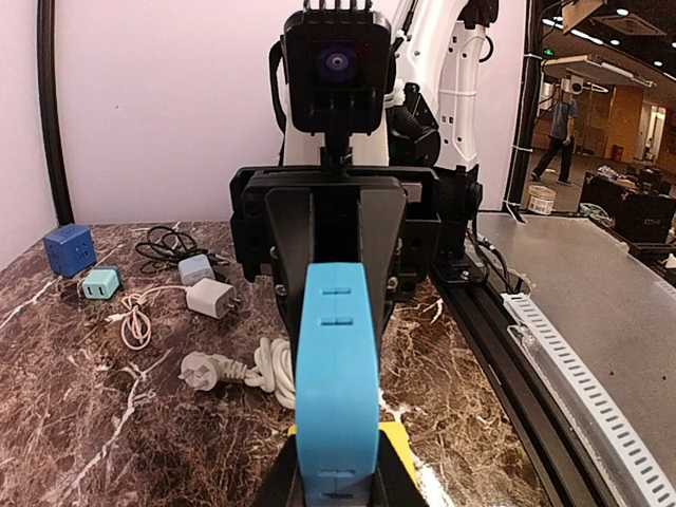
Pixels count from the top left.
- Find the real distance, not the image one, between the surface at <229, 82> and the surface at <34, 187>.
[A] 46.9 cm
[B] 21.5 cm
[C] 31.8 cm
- [A] 46.9 cm
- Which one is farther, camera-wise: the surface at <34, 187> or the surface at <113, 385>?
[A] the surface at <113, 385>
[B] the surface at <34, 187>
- [B] the surface at <34, 187>
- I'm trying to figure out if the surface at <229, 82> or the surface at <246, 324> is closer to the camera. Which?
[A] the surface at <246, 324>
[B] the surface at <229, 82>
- [A] the surface at <246, 324>
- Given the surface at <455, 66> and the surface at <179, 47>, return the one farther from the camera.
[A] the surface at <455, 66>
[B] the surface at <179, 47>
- [B] the surface at <179, 47>
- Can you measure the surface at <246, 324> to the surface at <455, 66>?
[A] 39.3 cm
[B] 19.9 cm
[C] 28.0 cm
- [A] 39.3 cm
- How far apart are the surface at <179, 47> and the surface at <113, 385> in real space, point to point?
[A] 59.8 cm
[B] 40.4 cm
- [A] 59.8 cm
